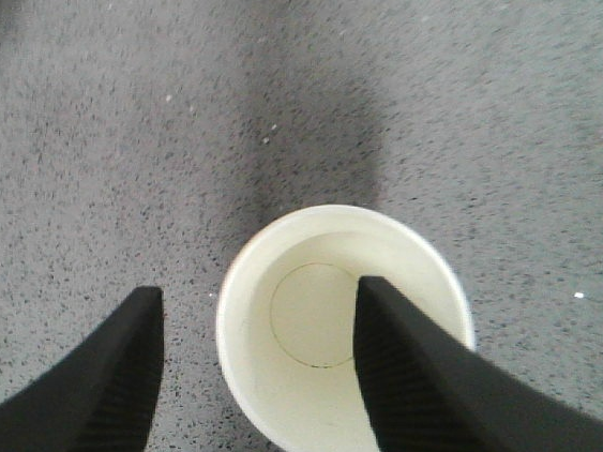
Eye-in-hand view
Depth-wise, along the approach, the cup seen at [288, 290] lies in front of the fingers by 163 mm.
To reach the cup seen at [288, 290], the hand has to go right.
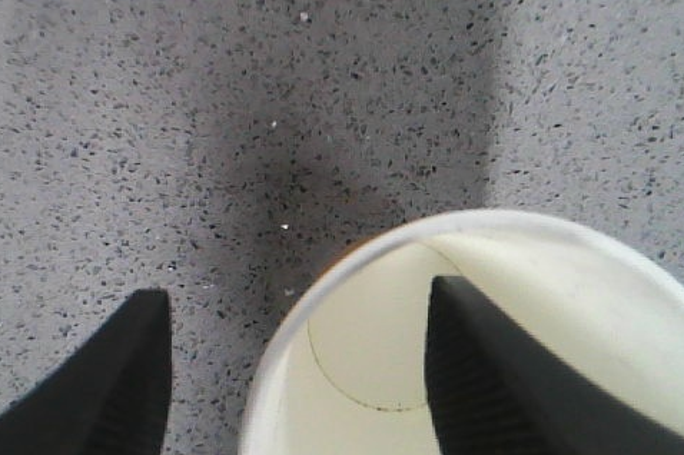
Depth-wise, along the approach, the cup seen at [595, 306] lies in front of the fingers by 21 mm.
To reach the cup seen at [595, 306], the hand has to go right.
